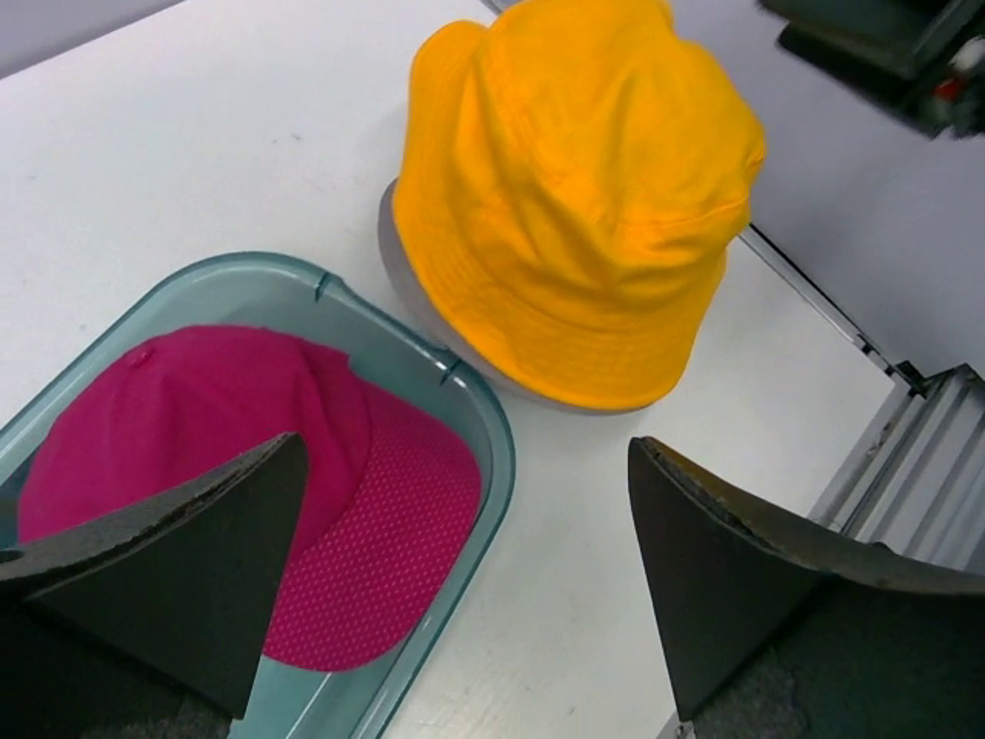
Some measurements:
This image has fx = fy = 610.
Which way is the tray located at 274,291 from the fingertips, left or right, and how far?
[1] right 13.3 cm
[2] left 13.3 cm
2

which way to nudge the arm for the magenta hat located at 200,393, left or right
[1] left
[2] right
1

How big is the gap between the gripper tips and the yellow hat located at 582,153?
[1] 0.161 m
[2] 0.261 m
1

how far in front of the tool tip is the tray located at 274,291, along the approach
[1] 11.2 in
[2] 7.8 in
2

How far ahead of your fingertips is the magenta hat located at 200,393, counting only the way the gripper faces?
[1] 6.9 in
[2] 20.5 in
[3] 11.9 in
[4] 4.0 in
4

